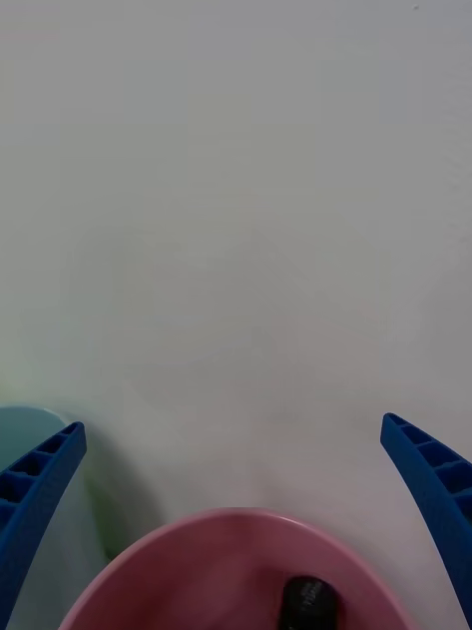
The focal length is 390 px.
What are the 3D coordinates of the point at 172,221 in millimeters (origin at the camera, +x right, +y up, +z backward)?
(-35, 52, -217)

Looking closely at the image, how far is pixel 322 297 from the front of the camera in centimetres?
19.4

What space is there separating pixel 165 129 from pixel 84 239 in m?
0.09

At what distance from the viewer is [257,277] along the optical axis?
0.675 ft

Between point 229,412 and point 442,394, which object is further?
point 229,412

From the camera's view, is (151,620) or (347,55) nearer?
(347,55)

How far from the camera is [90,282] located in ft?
0.87

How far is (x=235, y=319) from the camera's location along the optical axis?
22.2cm

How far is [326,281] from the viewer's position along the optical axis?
19.1 centimetres

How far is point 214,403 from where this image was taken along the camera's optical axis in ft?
0.83

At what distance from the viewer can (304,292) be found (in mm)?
197

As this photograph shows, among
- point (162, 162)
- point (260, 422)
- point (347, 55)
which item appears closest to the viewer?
point (347, 55)

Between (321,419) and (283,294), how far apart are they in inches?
2.98

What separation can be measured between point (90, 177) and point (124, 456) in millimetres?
222

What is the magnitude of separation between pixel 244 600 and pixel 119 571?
8.9 cm

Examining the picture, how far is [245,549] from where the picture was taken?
0.23 metres

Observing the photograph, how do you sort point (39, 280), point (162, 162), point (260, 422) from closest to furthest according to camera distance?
point (162, 162)
point (260, 422)
point (39, 280)

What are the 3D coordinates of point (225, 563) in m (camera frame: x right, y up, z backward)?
(-0.007, -0.152, -0.236)

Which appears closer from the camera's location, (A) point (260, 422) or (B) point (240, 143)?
(B) point (240, 143)

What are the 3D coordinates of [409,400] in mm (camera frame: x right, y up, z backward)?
(86, -43, -194)

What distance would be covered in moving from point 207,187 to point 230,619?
260 mm

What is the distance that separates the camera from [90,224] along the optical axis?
24.5 cm

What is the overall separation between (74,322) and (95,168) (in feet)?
0.38
